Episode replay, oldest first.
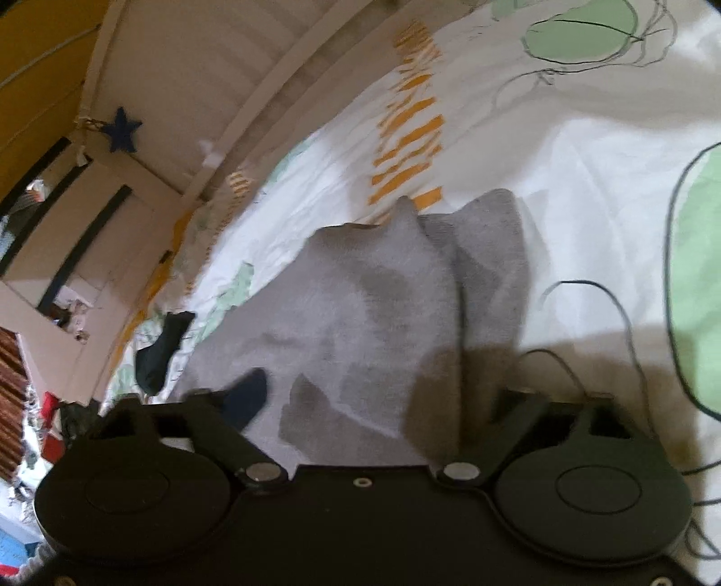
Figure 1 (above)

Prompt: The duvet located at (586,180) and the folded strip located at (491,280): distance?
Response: 6.6 cm

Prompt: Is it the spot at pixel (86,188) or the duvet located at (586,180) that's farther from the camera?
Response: Probably the spot at pixel (86,188).

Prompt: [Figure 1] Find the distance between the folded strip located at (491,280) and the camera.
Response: Looks like 13.0 cm.

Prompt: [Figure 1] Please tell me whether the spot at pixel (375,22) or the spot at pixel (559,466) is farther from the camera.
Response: The spot at pixel (375,22) is the farther one.

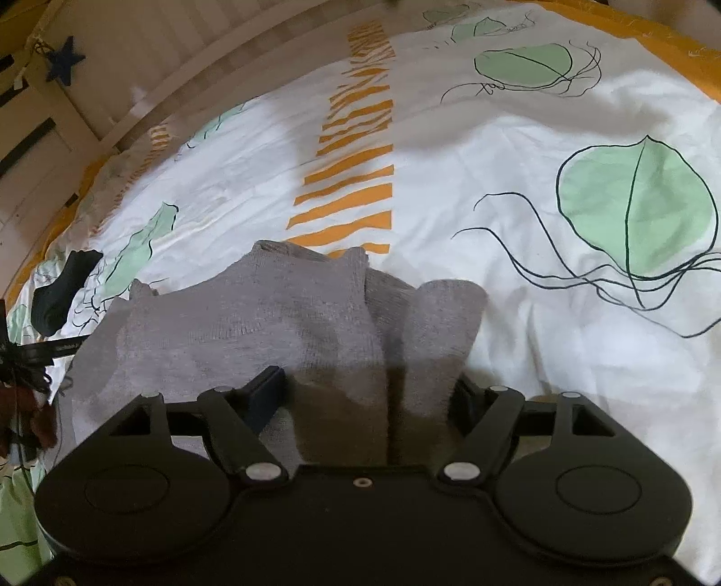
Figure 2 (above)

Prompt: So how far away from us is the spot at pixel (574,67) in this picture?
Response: Close to 24.6 cm.

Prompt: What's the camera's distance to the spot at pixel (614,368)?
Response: Estimated at 9.0 cm.

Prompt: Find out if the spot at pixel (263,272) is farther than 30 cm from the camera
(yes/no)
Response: No.

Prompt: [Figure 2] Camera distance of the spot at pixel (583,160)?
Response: Around 17.4 cm.

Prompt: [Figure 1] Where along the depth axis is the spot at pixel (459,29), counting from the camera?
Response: Somewhere near 42.4 cm.

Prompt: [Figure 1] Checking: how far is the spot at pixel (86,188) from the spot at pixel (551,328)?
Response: It comes to 172.3 cm.

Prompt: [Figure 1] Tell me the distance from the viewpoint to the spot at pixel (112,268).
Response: I'd estimate 113.0 cm.

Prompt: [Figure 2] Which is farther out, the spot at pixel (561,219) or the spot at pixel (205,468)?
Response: The spot at pixel (561,219), it's more distant.

